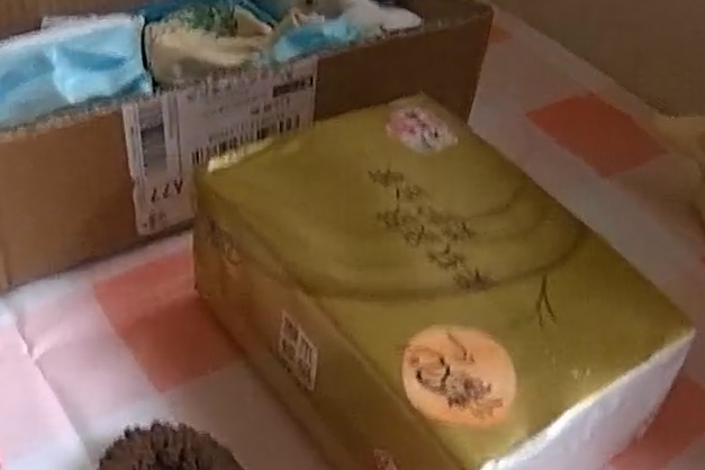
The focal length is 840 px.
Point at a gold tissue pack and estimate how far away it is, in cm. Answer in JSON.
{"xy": [464, 345], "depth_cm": 20.9}
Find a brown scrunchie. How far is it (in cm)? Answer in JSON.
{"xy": [183, 452], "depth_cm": 24.1}
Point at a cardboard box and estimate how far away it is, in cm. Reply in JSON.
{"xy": [45, 198], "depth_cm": 27.4}
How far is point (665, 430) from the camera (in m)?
0.264
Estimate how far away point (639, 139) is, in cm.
37.3
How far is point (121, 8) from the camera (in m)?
0.378
